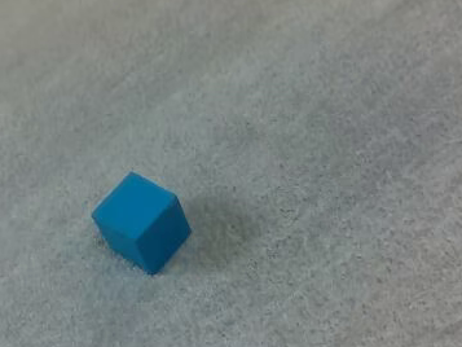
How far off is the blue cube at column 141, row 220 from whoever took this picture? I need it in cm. ~47.4 centimeters
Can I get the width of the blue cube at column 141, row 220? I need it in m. ~0.053 meters
